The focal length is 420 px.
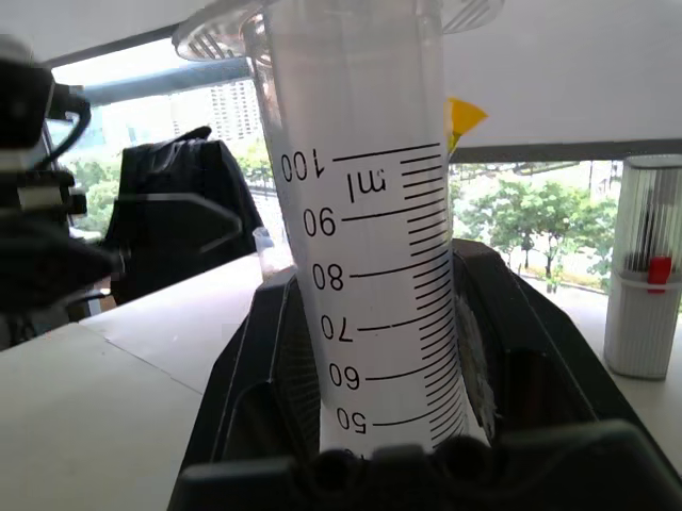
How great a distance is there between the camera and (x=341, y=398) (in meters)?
0.086

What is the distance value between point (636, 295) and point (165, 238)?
0.364m

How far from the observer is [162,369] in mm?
449

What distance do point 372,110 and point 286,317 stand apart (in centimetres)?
3.9

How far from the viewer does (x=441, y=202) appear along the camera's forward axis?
0.257 ft

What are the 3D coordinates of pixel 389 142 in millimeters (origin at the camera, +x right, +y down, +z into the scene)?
(9, -19, 72)

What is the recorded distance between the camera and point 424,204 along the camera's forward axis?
2.99 inches

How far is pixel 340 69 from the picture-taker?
70 millimetres

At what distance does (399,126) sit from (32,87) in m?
0.182

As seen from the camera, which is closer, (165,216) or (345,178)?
(345,178)

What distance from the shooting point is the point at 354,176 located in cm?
7.3

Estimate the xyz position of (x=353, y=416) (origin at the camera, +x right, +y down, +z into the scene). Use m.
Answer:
(0.004, 0.033, 0.086)

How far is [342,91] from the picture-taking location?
0.232 feet

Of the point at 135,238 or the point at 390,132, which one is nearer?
the point at 390,132

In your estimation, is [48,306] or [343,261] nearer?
[343,261]

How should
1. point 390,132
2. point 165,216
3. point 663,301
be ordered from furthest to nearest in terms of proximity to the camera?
point 663,301 > point 165,216 > point 390,132

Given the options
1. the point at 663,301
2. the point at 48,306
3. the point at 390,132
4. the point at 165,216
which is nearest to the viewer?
the point at 390,132

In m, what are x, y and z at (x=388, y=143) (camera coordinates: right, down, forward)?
(0.009, -0.019, 0.072)

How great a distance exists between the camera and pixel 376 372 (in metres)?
0.082

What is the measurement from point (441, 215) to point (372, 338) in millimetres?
26

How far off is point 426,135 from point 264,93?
3.1cm

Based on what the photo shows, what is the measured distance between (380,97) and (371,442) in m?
0.067

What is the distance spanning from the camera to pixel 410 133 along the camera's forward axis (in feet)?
0.241
